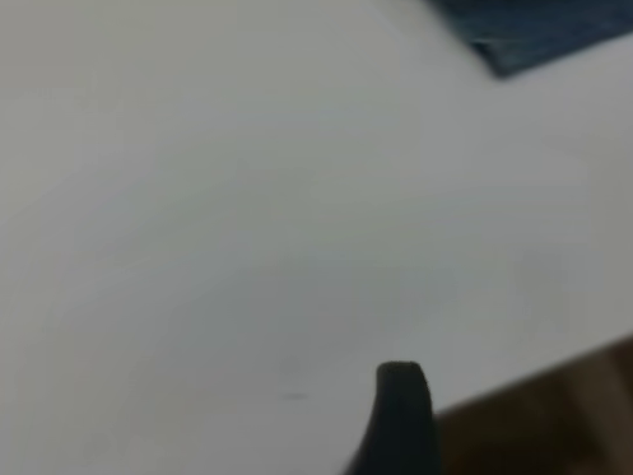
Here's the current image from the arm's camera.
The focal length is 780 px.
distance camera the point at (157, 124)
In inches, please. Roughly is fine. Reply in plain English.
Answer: The z-distance from the camera to the point at (157, 124) is 17 in.
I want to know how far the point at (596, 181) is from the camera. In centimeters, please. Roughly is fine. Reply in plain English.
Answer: Looking through the camera, the point at (596, 181) is about 41 cm away.
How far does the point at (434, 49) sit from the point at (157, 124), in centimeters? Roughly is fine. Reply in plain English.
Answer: A straight line from the point at (157, 124) to the point at (434, 49) would be 16 cm long.
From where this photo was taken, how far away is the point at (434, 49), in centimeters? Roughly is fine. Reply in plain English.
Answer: In camera coordinates, the point at (434, 49) has a depth of 44 cm.
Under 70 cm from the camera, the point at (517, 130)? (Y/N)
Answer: Y
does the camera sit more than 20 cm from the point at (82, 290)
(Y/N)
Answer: Y
